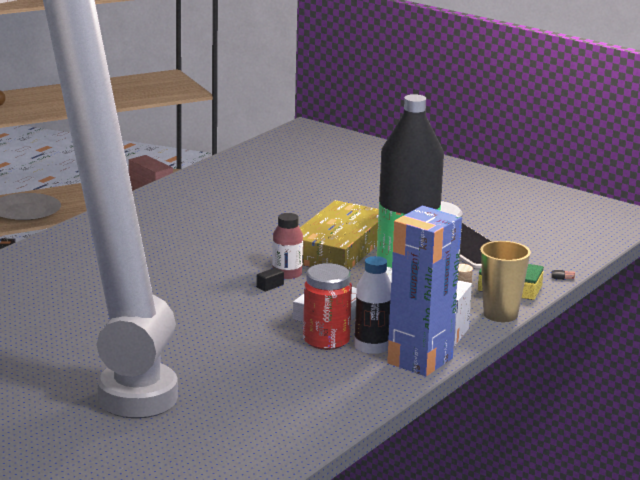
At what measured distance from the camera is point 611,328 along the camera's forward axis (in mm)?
3077

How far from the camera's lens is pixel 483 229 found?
2.86 metres

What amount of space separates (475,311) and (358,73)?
771 millimetres

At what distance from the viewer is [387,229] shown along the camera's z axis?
2527mm

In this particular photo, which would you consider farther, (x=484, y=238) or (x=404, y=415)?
(x=484, y=238)

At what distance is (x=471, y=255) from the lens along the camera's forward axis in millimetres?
2743

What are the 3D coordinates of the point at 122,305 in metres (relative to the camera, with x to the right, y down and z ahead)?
(-0.245, 0.081, 2.225)

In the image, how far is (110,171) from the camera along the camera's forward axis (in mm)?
2164

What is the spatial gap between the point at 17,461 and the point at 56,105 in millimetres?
2152

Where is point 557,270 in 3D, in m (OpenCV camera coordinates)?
(0.356, 0.046, 2.692)

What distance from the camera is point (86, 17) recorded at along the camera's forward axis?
82.71 inches

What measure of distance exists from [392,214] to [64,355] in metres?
0.49

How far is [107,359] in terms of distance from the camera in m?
2.25

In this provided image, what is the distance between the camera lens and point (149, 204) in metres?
2.92

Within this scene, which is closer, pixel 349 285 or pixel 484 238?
pixel 349 285

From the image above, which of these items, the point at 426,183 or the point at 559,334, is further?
the point at 559,334

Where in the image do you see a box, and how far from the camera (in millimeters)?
[340,235], 2714 millimeters

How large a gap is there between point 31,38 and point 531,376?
278.7cm
